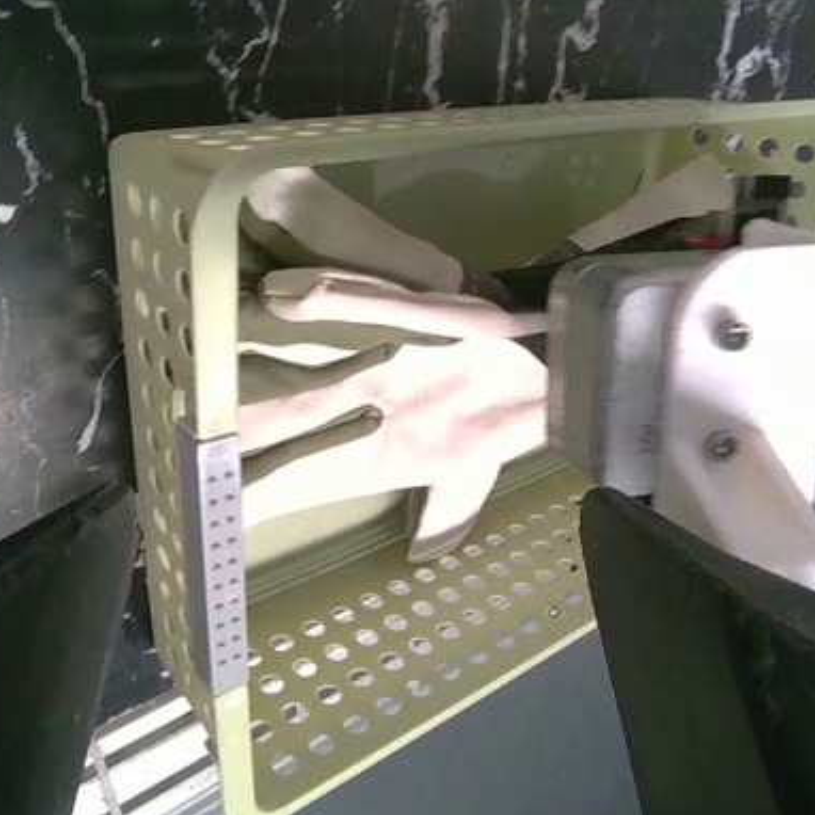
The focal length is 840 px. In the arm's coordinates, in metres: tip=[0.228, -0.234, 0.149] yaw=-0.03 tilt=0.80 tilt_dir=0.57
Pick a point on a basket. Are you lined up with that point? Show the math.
Basket: at (318, 651)
Where the gripper would land if lowered straight down: (197, 397)
Error right in the image ≈ 0.066 m
Error up in the image ≈ -0.148 m
Image right, in the arm's axes = (cos(yaw), sin(yaw)) = (cos(-0.03), sin(-0.03)) = (1.000, -0.030)
Image up, in the arm's axes = (-sin(yaw), cos(yaw)) = (0.030, 1.000)
Move = error right × image right + error up × image up = 0.066 × (1.000, -0.030) + (-0.148) × (0.030, 1.000) = (0.062, -0.150) m
Goal = tip + move = (0.228, -0.234) + (0.062, -0.150) = (0.290, -0.384) m
Distance to move = √(0.062² + (-0.150)²) = 0.162 m
Lined up (within 0.02 m)? 0.162 ≥ 0.02, so no
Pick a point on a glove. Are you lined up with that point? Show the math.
Glove: at (380, 385)
Where the gripper would land if lowered straight down: (197, 397)
Error right in the image ≈ 0.100 m
Error up in the image ≈ -0.046 m
Image right, in the arm's axes = (cos(yaw), sin(yaw)) = (cos(-0.03), sin(-0.03)) = (1.000, -0.030)
Image up, in the arm's axes = (-sin(yaw), cos(yaw)) = (0.030, 1.000)
Move = error right × image right + error up × image up = 0.100 × (1.000, -0.030) + (-0.046) × (0.030, 1.000) = (0.099, -0.049) m
Goal = tip + move = (0.228, -0.234) + (0.099, -0.049) = (0.327, -0.283) m
Distance to move = √(0.099² + (-0.049)²) = 0.110 m
Lined up (within 0.02 m)? 0.110 ≥ 0.02, so no
